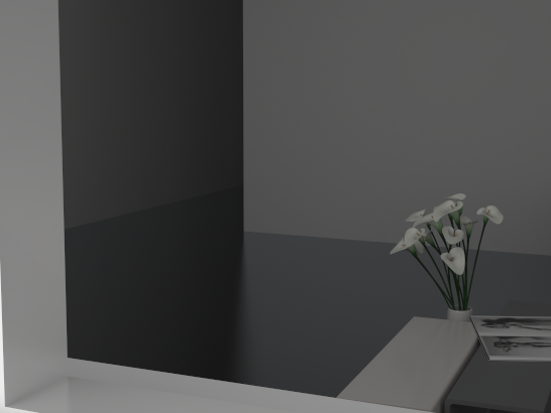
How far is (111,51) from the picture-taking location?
26.0 feet

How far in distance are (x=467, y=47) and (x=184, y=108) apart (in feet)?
11.7

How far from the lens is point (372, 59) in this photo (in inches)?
264

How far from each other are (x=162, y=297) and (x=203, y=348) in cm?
101

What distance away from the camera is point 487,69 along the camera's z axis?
6.33 meters

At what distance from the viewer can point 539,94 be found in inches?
244

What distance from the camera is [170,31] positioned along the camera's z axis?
874 centimetres

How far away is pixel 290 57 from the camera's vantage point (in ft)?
22.9

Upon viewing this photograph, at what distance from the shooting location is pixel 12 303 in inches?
40.9

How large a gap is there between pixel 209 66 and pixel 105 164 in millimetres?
2049

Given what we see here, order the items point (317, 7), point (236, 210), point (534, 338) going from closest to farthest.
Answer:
point (534, 338) < point (317, 7) < point (236, 210)

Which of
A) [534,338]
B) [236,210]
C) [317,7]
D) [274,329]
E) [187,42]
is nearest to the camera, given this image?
[534,338]

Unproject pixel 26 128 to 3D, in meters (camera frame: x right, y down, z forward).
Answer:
(-0.28, -0.09, 1.04)

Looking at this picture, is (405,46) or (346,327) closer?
(346,327)

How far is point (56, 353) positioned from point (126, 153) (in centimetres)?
723

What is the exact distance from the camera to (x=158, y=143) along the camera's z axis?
8.71 metres

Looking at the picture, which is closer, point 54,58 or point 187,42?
point 54,58

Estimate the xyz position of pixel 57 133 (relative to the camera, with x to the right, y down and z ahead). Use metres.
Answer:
(-0.26, -0.09, 1.08)

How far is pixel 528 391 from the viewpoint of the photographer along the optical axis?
277 centimetres

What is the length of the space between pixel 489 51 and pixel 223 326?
3.02 m

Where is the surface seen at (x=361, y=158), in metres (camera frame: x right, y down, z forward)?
(0.67, -0.37, 6.84)

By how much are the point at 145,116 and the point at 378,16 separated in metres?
2.78
